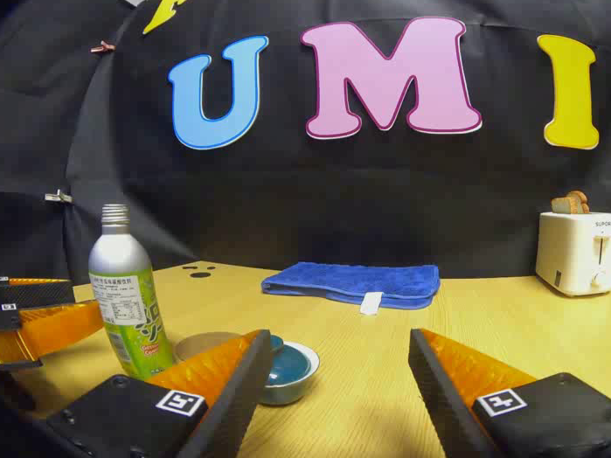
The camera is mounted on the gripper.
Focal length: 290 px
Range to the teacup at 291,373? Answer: 7.6 inches
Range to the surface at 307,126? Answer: 23.0 inches
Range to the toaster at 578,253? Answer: 10.8 inches
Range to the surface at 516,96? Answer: 14.4 inches
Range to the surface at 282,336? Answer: 14.0 inches
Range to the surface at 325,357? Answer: 11.5 inches
